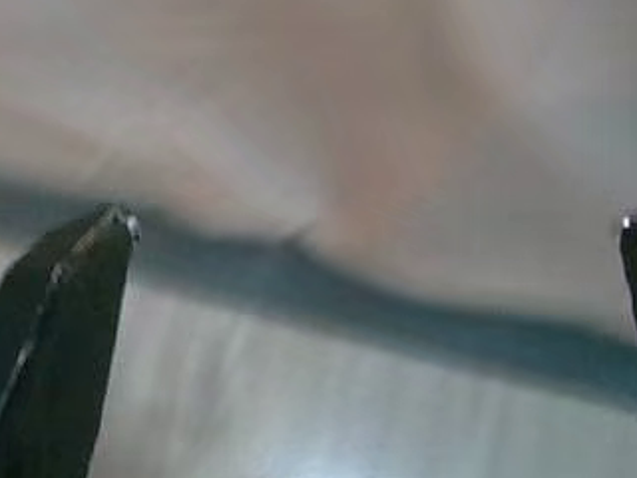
Q1. What distance is the spot at pixel 134,88 from the camera at?
A1. 0.28 m.

Q2. Could you estimate how far the spot at pixel 160,148 is from the camera?
A2. 0.32 m, roughly.

Q3. Can you estimate how far the spot at pixel 160,148 is from the spot at pixel 84,247?
A3. About 0.23 m apart.

Q4. How far off is the spot at pixel 16,375 from whoever took this picture?
A4. The spot at pixel 16,375 sits about 0.07 m away.

Q5. Estimate how far from the lens the spot at pixel 184,331 is.
A5. Roughly 0.52 m from the viewpoint.

Q6. At what distance from the camera does the spot at pixel 84,247 appear?
A6. It's roughly 0.09 m from the lens.

Q7. Is the spot at pixel 285,192 out past 0.14 m from the camera? Reply YES or NO.
A7. YES

Q8. i need the depth for the spot at pixel 94,395
A8. Estimated at 0.10 m.

